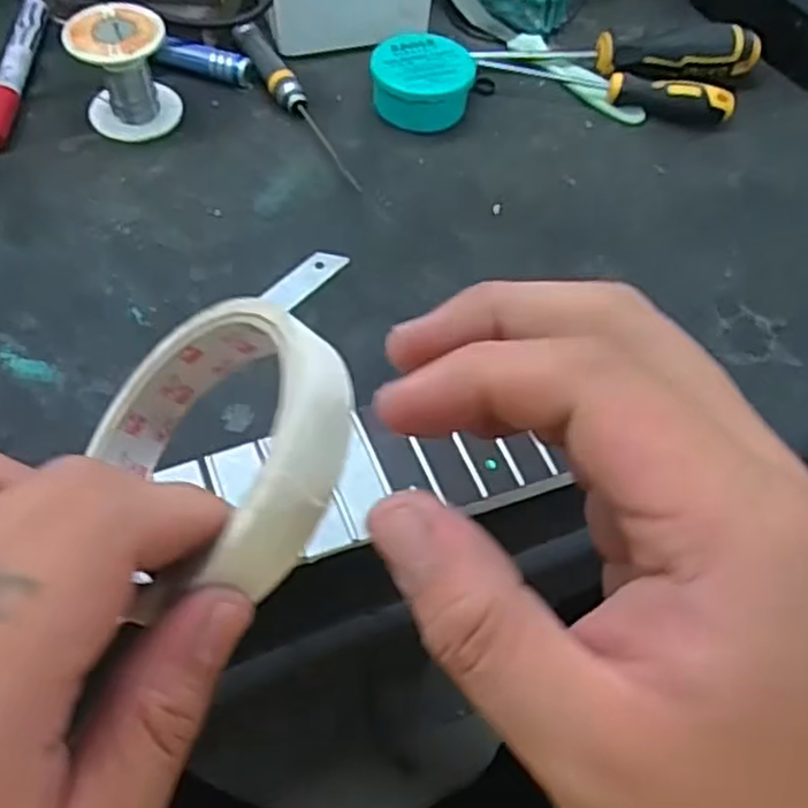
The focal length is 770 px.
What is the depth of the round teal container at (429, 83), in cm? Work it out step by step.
Edges: (369, 74), (476, 74)
Real span across the view ≈ 6.7 cm
Span in the image = 476 − 369 = 107 px
Depth = focal length × real span ÷ span in the image = 770 × 6.7 ÷ 107 = 48.2 cm
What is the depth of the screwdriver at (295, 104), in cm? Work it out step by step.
Edges: (245, 23), (357, 190)
Real span across the view ≈ 12.5 cm
Span in the image = √((357 − 245)² + (190 − 23)²) = 201 px
Depth = focal length × real span ÷ span in the image = 770 × 12.5 ÷ 201 = 47.9 cm
